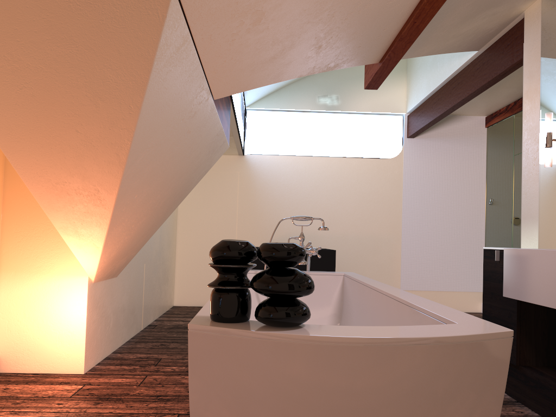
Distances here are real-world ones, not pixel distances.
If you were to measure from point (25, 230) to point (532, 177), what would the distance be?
3.29 meters

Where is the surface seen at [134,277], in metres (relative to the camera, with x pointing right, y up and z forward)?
(-1.21, -0.42, 4.06)

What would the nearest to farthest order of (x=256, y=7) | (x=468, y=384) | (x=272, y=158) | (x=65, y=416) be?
(x=468, y=384), (x=256, y=7), (x=65, y=416), (x=272, y=158)

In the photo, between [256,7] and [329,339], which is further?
[256,7]

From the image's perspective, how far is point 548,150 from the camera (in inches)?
114

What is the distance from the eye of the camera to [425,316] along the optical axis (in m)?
1.52

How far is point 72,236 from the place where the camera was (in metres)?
2.54

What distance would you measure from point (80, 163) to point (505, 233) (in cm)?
501

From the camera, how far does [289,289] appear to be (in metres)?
1.10

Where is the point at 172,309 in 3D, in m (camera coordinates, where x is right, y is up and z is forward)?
(-1.24, -0.97, 5.67)

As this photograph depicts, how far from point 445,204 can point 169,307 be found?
3656 mm

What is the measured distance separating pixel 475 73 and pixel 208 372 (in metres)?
3.96

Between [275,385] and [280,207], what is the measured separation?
4979 millimetres

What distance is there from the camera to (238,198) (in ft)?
19.8

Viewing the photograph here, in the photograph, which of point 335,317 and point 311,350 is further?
point 335,317

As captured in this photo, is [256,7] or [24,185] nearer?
[256,7]

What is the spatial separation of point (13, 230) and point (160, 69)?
189 centimetres

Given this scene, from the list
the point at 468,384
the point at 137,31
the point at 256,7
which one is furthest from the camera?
the point at 256,7

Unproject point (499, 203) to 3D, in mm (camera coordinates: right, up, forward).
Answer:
(2657, 292, 5762)

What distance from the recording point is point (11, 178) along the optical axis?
2977 mm

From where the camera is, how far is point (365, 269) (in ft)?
19.9

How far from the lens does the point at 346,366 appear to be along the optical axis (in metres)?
1.07

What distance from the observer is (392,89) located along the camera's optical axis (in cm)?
619
